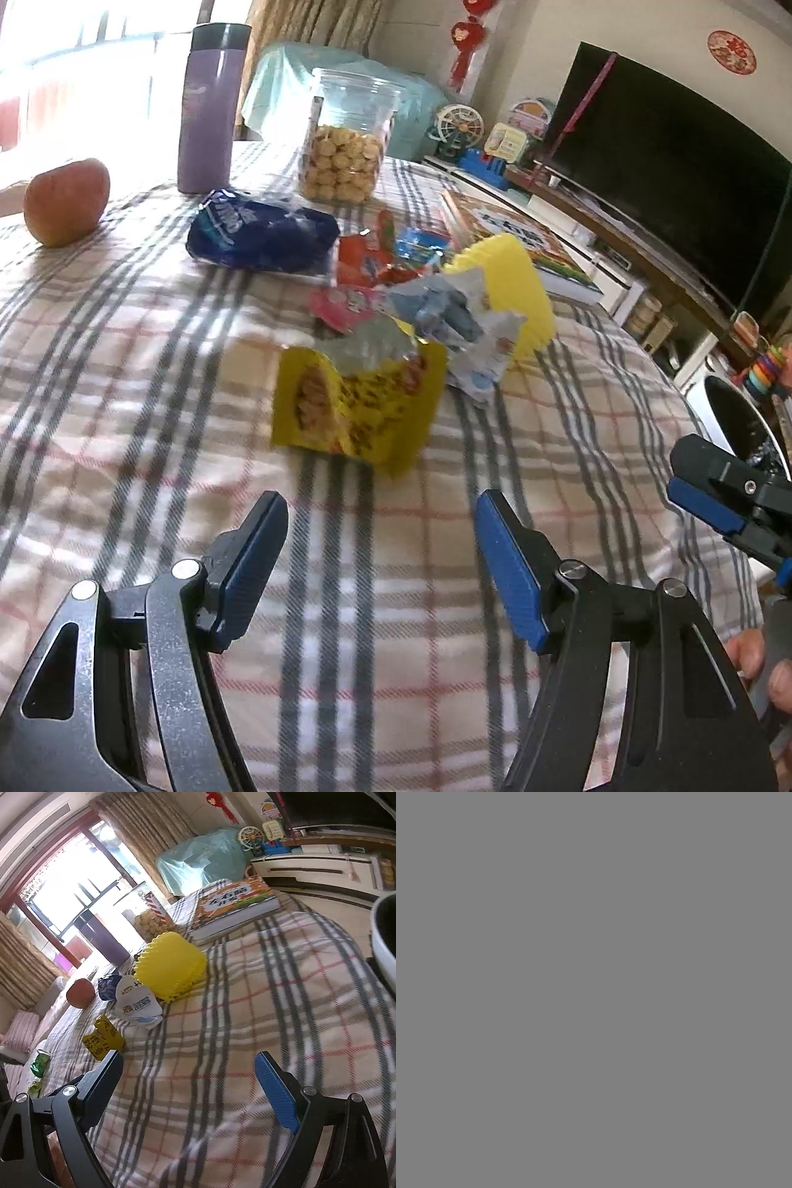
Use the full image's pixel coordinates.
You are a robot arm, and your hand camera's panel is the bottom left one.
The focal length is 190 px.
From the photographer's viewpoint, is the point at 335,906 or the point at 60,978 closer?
the point at 335,906

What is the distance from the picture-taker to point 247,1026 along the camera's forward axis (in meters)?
0.165

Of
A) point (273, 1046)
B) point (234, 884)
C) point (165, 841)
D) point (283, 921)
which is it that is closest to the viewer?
point (273, 1046)

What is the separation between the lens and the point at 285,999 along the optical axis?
0.156 meters

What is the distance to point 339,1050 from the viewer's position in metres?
0.099

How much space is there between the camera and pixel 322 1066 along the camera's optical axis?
0.330 feet

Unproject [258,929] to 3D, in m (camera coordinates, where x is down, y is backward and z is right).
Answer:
(-0.084, -0.244, 0.084)

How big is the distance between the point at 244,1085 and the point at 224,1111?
2.6 cm

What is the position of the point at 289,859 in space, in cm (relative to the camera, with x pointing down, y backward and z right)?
(-102.9, -107.6, 72.5)

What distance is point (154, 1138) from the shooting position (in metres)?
0.130

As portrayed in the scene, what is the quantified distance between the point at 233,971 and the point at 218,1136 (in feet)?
0.548

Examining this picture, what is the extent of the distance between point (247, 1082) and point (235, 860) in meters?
1.870

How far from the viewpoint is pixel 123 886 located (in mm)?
3271

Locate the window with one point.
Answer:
[67,892]

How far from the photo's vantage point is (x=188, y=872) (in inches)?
64.90

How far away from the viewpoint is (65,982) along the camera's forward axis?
198.9 cm

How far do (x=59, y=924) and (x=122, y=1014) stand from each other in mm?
4071

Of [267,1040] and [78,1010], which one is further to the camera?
[78,1010]
